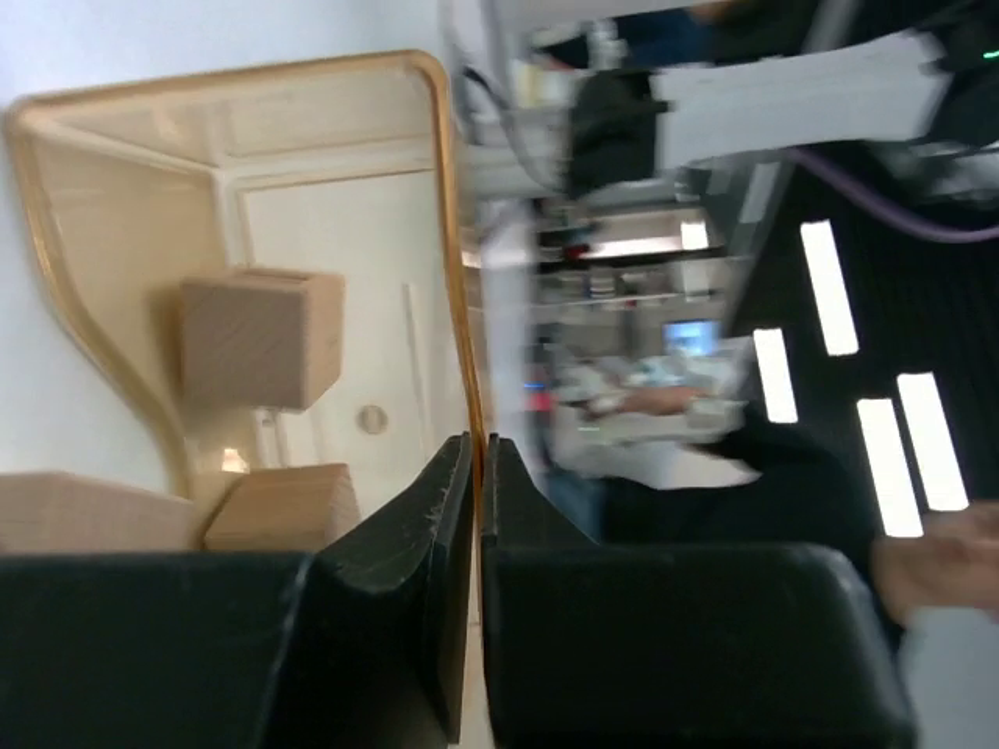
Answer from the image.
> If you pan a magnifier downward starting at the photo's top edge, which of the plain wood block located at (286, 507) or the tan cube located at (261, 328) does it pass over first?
The tan cube
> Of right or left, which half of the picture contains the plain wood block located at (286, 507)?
Left
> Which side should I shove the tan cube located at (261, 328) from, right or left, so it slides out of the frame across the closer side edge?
Right
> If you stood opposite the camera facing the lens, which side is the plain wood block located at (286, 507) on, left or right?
Right
